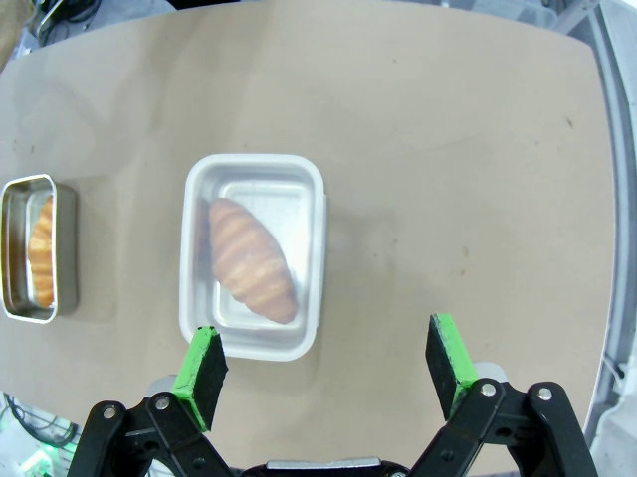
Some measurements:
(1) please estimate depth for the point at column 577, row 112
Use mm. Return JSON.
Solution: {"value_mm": 369}
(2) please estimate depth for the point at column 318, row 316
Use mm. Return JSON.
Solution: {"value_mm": 364}
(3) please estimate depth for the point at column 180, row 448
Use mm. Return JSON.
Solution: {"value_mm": 73}
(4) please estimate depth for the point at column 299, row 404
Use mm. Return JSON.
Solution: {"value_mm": 389}
